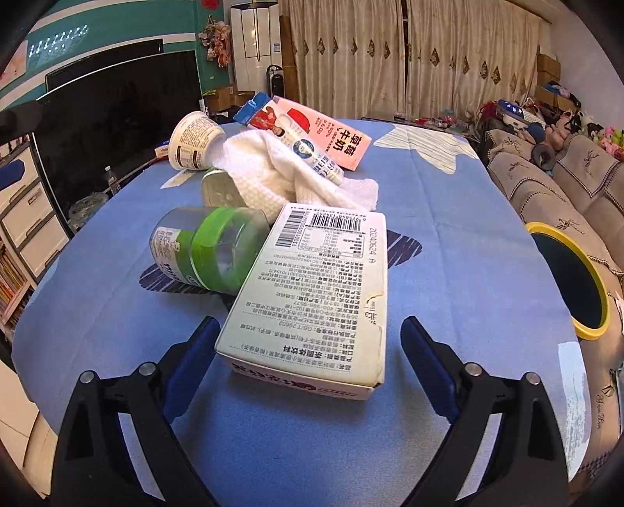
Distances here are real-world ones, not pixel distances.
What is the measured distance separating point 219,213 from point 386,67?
2.855 m

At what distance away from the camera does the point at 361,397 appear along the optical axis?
0.092 metres

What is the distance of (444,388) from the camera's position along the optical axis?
0.064 m

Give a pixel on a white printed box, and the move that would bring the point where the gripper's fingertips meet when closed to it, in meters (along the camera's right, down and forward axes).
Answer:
(316, 289), offset (0.002, -0.020, -0.014)

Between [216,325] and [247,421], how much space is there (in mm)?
51

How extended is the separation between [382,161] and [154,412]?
34.2 cm

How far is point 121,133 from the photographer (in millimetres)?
1089

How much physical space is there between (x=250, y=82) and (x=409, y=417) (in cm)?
274.0

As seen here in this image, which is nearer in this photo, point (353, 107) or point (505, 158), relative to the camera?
point (505, 158)

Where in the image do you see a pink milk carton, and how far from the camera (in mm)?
(328, 133), 238 mm

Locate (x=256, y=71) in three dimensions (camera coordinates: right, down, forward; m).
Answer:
(-0.545, -1.895, 1.906)

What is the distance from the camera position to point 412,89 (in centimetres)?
203.2

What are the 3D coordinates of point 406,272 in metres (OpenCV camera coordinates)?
(0.068, 0.012, 0.159)

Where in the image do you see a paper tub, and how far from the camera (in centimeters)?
(191, 140), 26.0 centimeters

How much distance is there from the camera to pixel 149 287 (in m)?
0.157

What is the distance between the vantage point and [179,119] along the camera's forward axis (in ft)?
4.935

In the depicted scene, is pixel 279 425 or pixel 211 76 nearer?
pixel 279 425

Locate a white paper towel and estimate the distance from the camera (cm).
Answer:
(281, 176), 18.1 cm

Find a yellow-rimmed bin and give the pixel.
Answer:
(569,281)

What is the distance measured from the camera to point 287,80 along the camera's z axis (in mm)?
2129

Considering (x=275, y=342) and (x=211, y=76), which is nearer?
(x=275, y=342)

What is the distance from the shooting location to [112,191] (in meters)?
1.027

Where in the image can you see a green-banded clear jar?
(203,250)
